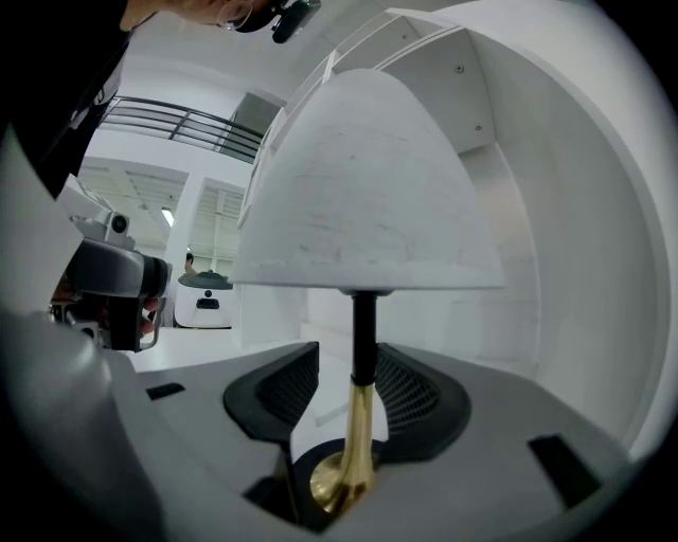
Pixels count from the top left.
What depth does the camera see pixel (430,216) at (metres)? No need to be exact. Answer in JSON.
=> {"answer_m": 0.07}
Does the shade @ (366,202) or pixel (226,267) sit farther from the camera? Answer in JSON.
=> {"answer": "pixel (226,267)"}
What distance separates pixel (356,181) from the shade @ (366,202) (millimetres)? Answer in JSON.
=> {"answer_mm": 12}
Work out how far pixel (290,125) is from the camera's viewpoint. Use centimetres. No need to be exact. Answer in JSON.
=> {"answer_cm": 49}
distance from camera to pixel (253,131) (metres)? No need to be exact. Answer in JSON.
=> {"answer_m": 1.95}
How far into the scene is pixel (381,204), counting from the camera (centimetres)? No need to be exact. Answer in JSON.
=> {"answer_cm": 7}
